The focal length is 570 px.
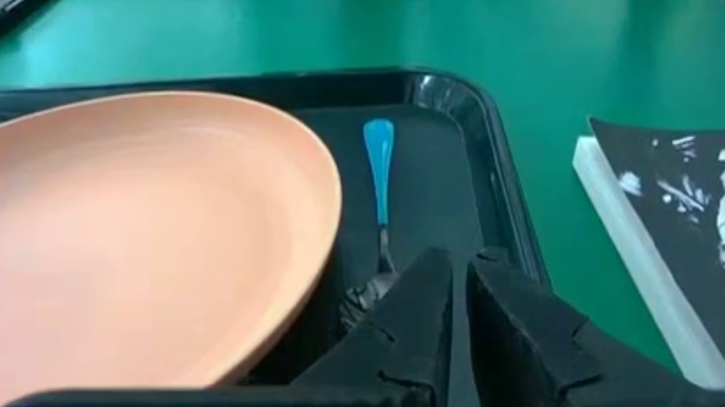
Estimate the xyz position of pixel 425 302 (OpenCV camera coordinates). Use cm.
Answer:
(0.9, 1.4, 8.0)

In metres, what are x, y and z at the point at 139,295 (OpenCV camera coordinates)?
(-0.109, 0.045, 0.291)

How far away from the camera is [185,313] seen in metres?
0.277

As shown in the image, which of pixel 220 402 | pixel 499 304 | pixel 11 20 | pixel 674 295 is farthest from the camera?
pixel 11 20

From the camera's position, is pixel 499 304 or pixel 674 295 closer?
pixel 499 304

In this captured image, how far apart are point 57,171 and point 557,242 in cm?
31.5

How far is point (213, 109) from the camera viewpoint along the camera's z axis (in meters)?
0.380

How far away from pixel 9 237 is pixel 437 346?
0.338 meters

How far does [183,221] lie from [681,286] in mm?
260

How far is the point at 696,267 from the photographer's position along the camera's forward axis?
0.259 meters

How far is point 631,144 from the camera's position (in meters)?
0.340

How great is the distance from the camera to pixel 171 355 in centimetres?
25.9

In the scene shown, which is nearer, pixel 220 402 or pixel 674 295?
pixel 220 402

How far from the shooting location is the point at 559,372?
6.0 centimetres

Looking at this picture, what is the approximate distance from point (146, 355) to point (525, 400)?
228 millimetres

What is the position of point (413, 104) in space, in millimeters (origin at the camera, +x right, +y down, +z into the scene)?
(41, -79, 445)

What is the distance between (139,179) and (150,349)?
0.136 metres

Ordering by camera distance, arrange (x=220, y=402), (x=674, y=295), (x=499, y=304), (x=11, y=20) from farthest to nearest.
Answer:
1. (x=11, y=20)
2. (x=674, y=295)
3. (x=499, y=304)
4. (x=220, y=402)

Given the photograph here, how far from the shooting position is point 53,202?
356 mm

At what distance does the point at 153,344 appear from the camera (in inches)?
10.43

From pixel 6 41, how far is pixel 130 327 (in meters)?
0.527

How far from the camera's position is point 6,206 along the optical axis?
0.356m
